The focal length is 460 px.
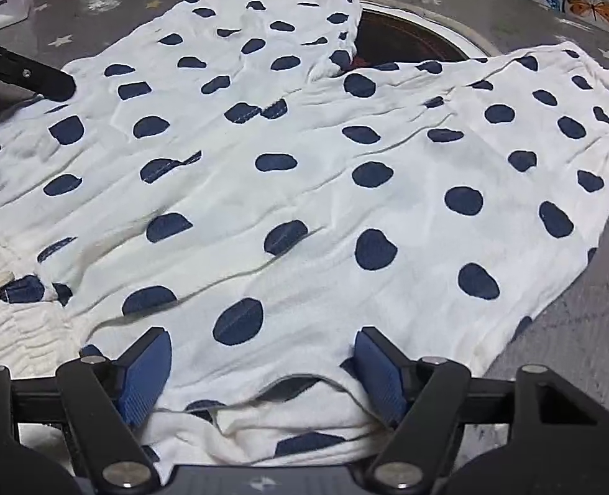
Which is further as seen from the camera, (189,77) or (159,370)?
(189,77)

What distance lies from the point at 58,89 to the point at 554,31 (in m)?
0.48

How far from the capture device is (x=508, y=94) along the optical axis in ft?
0.93

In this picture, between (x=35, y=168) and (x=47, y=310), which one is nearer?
(x=47, y=310)

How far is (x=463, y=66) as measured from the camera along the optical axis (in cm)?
30.8

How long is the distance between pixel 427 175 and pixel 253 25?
22.1 centimetres

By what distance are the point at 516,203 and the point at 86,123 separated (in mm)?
237

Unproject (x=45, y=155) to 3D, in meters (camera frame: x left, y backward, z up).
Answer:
(0.137, -0.215, 0.049)

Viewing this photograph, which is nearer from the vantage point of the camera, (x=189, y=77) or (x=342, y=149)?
(x=342, y=149)

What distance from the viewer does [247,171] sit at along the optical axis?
0.722ft

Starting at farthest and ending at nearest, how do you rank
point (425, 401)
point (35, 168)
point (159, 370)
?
point (35, 168) > point (159, 370) > point (425, 401)

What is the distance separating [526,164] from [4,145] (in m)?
0.29

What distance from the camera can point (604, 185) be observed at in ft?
0.74

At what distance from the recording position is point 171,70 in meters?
0.29

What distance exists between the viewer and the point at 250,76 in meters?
0.29

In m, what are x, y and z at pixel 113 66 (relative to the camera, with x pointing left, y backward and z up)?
(0.137, -0.297, 0.131)

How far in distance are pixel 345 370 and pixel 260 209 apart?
0.08 meters

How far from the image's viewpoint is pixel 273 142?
0.778ft

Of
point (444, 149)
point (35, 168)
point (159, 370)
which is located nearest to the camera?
point (159, 370)

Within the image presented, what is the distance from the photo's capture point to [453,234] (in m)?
0.20

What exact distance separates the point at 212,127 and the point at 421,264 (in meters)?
0.14

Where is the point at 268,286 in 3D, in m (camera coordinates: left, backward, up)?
(0.013, -0.175, -0.015)

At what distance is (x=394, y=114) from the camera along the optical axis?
0.26 m
